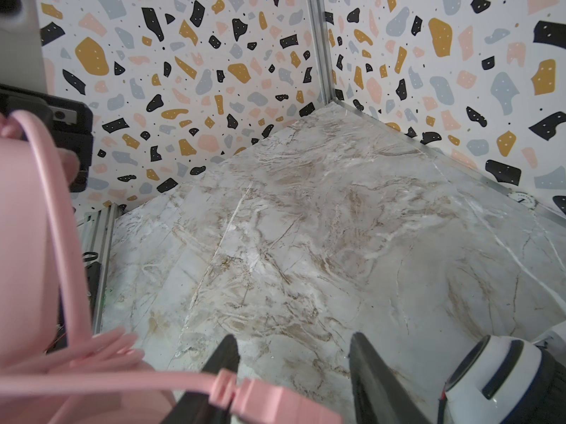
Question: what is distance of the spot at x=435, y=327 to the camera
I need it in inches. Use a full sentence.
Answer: From the viewpoint of this photo, the spot at x=435, y=327 is 11 in away.

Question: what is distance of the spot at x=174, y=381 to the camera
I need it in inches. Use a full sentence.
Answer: From the viewpoint of this photo, the spot at x=174, y=381 is 3 in away.

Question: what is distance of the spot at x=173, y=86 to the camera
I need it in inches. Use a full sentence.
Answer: From the viewpoint of this photo, the spot at x=173, y=86 is 24 in away.

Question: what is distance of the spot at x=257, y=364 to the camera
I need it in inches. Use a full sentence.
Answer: From the viewpoint of this photo, the spot at x=257, y=364 is 13 in away.

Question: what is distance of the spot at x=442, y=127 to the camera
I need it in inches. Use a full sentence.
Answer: From the viewpoint of this photo, the spot at x=442, y=127 is 18 in away.

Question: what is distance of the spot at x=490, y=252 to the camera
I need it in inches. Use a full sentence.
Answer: From the viewpoint of this photo, the spot at x=490, y=252 is 13 in away.

